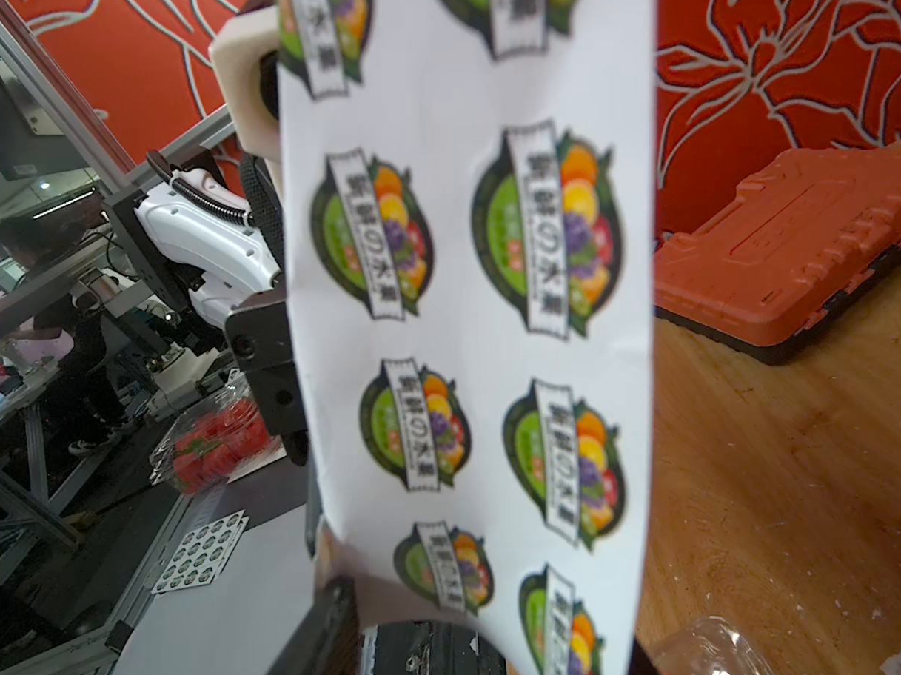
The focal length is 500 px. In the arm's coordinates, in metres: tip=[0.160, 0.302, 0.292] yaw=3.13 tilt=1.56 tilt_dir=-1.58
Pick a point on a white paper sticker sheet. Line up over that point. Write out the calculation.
White paper sticker sheet: at (459, 347)
Where the gripper would land: (464, 602)
Error right in the picture ≈ 0.022 m
Error up in the picture ≈ 0.005 m
Picture right, in the arm's axes = (cos(yaw), sin(yaw)) = (cos(3.13), sin(3.13)) = (-1.000, 0.012)
Picture up, in the arm's axes = (-sin(yaw), cos(yaw)) = (-0.012, -1.000)
Move = error right × picture right + error up × picture up = 0.022 × (-1.000, 0.012) + 0.005 × (-0.012, -1.000) = (-0.022, -0.005) m
New position = tip + move = (0.160, 0.302) + (-0.022, -0.005) = (0.138, 0.297) m
Length of the move = √((-0.022)² + (-0.005)²) = 0.023 m
Lined up already (within 0.02 m)? 0.023 ≥ 0.02, so no
